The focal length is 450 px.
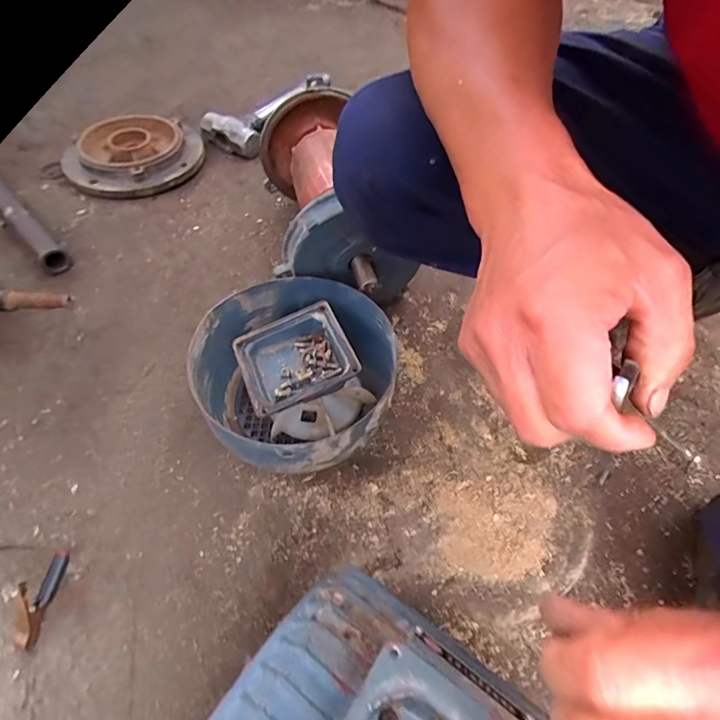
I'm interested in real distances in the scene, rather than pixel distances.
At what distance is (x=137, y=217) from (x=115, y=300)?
18.4 cm

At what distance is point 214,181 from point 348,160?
537 millimetres

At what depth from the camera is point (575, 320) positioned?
0.168m

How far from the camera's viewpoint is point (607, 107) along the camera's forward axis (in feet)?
1.196

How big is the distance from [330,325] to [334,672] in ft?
1.180

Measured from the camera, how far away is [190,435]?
52.7cm

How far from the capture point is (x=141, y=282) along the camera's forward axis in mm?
666

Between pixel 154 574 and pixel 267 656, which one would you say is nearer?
pixel 267 656

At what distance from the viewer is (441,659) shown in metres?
0.265

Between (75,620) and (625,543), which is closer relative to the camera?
(75,620)

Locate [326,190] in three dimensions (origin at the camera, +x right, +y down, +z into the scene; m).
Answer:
(-0.042, -0.212, 0.563)

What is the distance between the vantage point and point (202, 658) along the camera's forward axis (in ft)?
1.305

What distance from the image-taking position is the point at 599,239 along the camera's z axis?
0.581ft

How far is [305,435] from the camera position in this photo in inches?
20.37

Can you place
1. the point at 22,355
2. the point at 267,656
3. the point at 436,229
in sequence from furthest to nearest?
the point at 22,355 > the point at 436,229 > the point at 267,656

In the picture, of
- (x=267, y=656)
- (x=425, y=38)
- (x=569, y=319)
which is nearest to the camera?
(x=569, y=319)

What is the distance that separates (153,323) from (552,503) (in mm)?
547

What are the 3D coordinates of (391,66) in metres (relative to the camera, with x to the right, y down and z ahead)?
(0.072, -0.678, 1.041)

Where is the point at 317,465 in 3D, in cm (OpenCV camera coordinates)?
(-4.3, 10.7, 45.7)

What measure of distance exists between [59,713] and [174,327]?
41.4 centimetres

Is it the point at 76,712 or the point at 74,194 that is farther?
the point at 74,194

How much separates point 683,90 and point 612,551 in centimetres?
42.1

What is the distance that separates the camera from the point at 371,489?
1.612 ft
